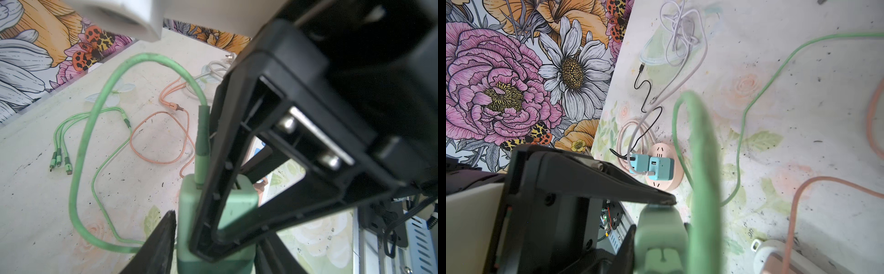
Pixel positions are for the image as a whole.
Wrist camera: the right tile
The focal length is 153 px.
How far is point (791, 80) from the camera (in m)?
0.216
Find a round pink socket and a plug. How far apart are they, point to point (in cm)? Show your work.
Round pink socket: at (664, 152), depth ≈ 33.4 cm
Plug: at (659, 220), depth ≈ 8.2 cm
Offset across the image ≈ 2.4 cm
Depth offset = 33.4 − 8.2 = 25.2 cm
Straight-line distance = √(offset across the image² + depth offset²) = √(2.4² + 25.2²) = 25.3 cm
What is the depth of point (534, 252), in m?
0.087
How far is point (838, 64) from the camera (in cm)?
18.6
